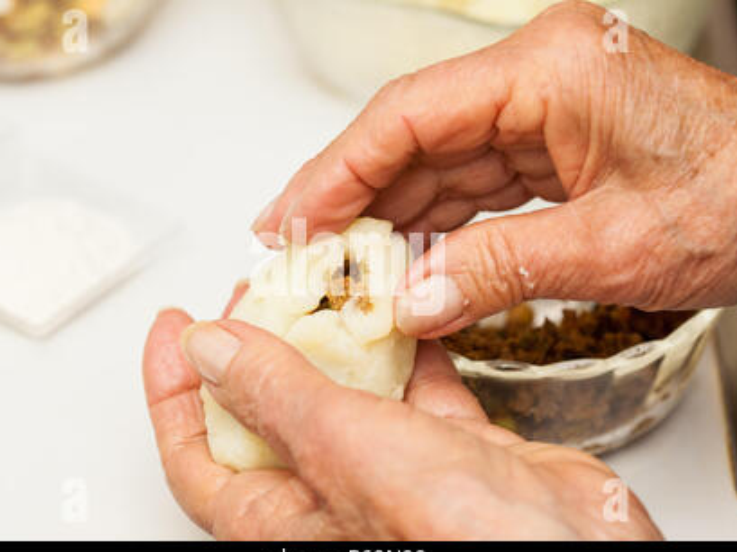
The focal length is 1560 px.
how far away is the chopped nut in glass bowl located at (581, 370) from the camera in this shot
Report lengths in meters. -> 0.480 m.
